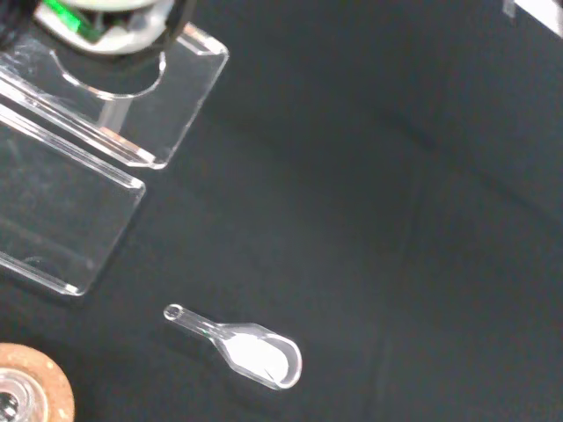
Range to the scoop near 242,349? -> Close to 38.4cm.
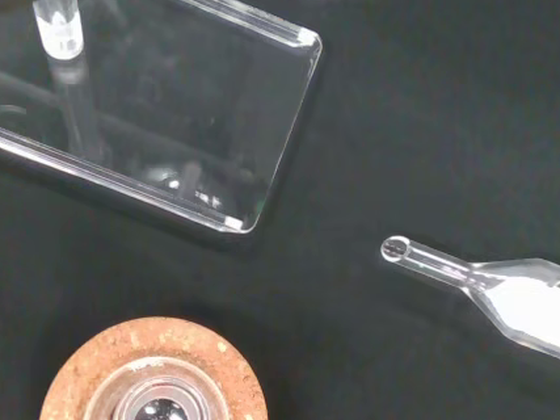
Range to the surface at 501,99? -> Close to 36.2cm.
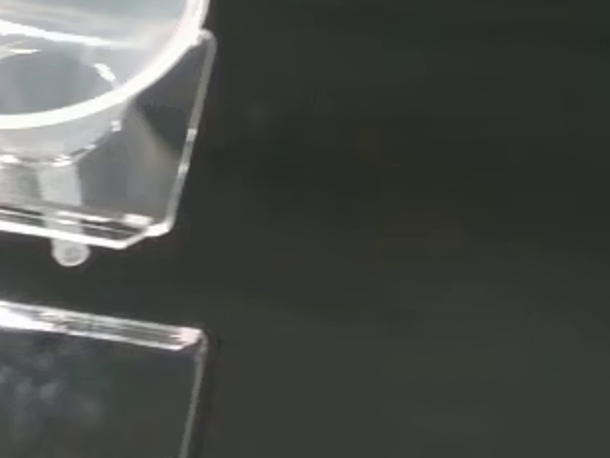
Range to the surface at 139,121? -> Close to 32.2cm.
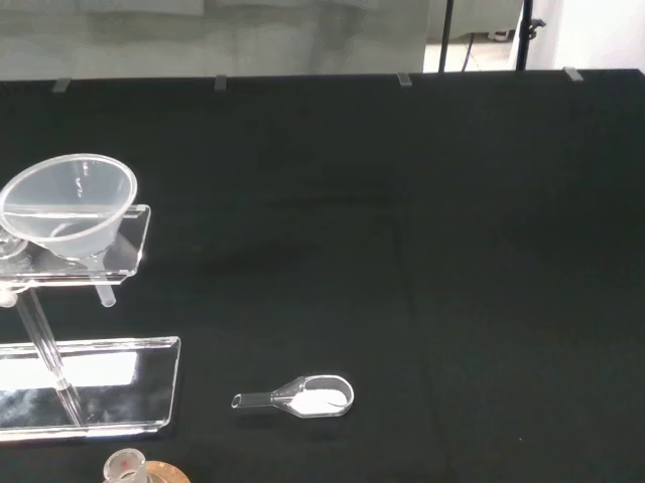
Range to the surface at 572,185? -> Close to 79.8cm.
